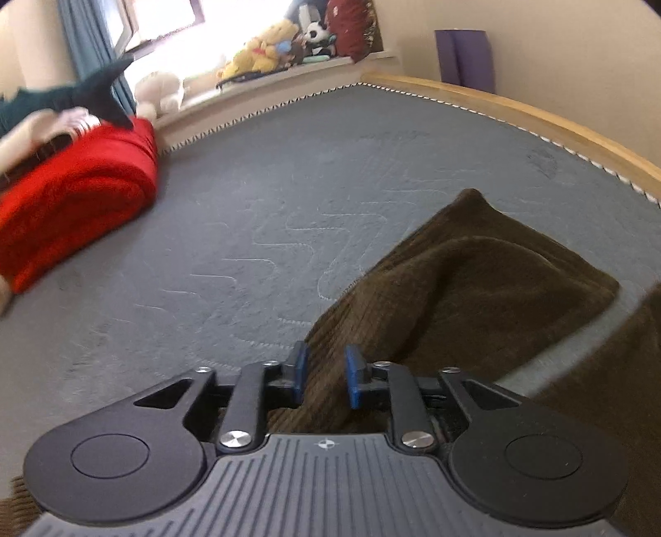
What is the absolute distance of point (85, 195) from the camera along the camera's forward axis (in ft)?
1.803

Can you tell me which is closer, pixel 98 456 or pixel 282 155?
pixel 98 456

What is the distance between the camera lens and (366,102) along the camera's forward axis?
995 mm

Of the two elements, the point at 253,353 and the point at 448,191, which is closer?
the point at 253,353

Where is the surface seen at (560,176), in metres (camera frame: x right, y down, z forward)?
(0.434, -0.198, 0.443)

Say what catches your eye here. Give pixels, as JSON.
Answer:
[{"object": "pants", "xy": [446, 289]}]

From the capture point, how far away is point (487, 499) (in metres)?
0.038

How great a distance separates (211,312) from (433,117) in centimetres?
77.5

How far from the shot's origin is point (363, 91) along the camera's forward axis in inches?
45.69

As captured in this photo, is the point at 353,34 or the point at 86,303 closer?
the point at 86,303

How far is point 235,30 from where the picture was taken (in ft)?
3.793

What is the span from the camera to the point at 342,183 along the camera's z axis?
1.794 ft

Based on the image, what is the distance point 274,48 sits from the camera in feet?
3.553

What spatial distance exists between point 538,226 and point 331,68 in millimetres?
1143

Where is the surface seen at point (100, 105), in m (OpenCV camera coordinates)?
(-0.678, -0.515, 0.606)

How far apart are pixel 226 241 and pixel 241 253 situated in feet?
0.185

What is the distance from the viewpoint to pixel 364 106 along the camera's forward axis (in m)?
0.949

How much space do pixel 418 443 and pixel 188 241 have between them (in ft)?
1.795
